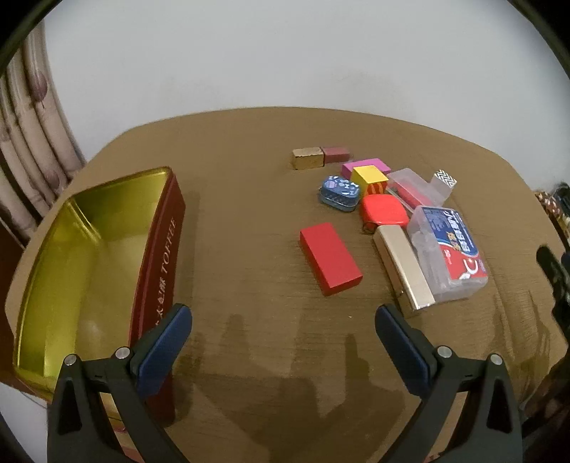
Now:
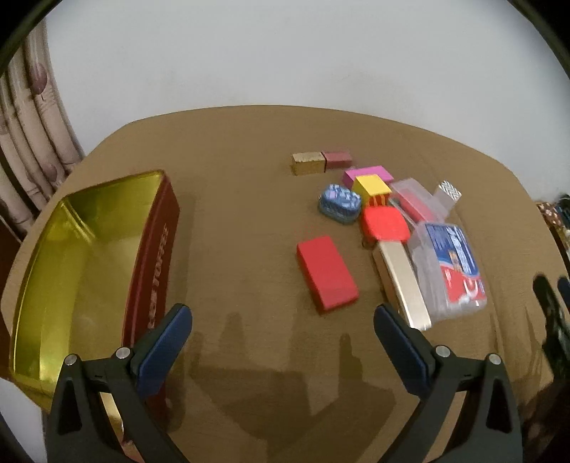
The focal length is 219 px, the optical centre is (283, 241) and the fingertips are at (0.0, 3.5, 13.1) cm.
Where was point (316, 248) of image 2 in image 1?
[319, 234]
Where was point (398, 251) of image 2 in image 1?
[397, 235]
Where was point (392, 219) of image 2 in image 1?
[391, 205]
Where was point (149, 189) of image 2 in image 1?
[154, 187]
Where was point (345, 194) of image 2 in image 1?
[343, 184]
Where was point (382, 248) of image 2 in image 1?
[382, 232]
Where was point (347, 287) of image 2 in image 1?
[350, 269]
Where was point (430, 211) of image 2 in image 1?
[427, 197]
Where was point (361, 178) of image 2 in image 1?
[359, 168]
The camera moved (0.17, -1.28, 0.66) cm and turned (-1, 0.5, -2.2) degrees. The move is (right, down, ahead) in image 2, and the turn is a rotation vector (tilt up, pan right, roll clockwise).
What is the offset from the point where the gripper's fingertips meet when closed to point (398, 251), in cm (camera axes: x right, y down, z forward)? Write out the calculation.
Same point in image 1: (397, 235)
Lens distortion: too large to triangulate
Depth by eye: about 15.3 cm
Right of the camera: about 8.9 cm
Down from the camera: about 0.8 cm
Offset = (right, down, depth) - fingertips = (8.9, 0.8, 15.3) - (0.0, 3.5, 13.1) = (8.9, -2.7, 2.2) cm
Between the fingers? no
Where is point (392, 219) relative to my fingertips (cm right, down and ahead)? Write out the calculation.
Same point in image 1: (391, 205)
Lens distortion: noticeable, but triangulation still works here
Without the rotation = (391, 205) rotated by (1, -0.5, 2.2) degrees = (390, 205)
Disparity in y = 205 - 219 = -14 px
Pixels from centre = 205 - 241 = -36 px
Depth = (focal length * move down - pixels from centre * move ahead) / disparity = (219 * (-1.28) - (-36) * 0.66) / (-14) = (-280.32 - (-23.76)) / (-14) = -256.56 / (-14) = 18.3 cm
Right of the camera: about 10.1 cm
Down from the camera: about -2.1 cm
Offset = (right, down, depth) - fingertips = (10.1, -2.1, 18.3) - (0.0, 3.5, 13.1) = (10.1, -5.6, 5.2) cm
Between the fingers? no
